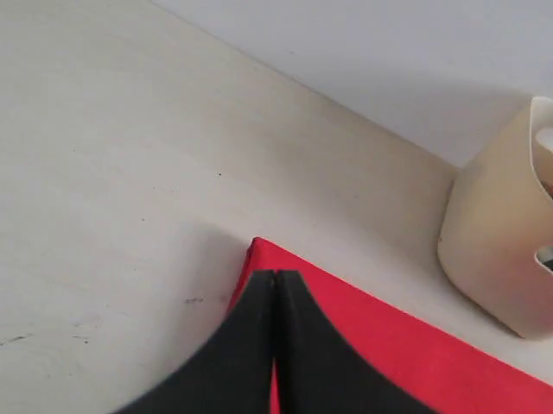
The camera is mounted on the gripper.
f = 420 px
### How distant is pixel (523, 286) from pixel (244, 272)? Measure in mm. Roughly is fine. Reply in plain English.
265 mm or so.

### How far is pixel (94, 84) from me, looking through this camera? Measure in mm. Roughly is fine. Reply in plain English.
426 mm.

### Could you tell me how far apart pixel (334, 345) and pixel (94, 84) really are? Measure in mm. Roughly is fine. Reply in plain English.
Close to 417 mm.

### Please verify whether the lens is less than 800 mm from pixel (523, 286). True or false?
True

### Quick sanity check: pixel (463, 218) more than 200 mm out from the camera? True or false?
True

### Depth reading at pixel (244, 272)? Measure in mm. Roughly is fine. Reply in plain English.
I'd say 347 mm.

### please estimate depth for pixel (406, 268)
Measure in mm. Roughly is fine. Reply in plain English.
It's roughly 447 mm from the lens.

